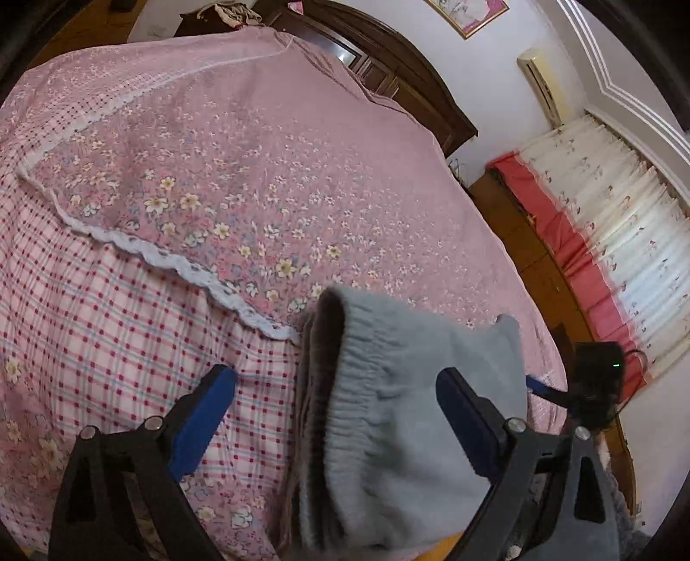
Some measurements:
farther object (point (107, 266) | point (472, 135)) ... Point (472, 135)
farther object (point (392, 277) | point (269, 206)) ... Point (392, 277)
farther object (point (428, 77) | point (501, 229)) ... Point (501, 229)
point (263, 138) camera depth ... 250 millimetres
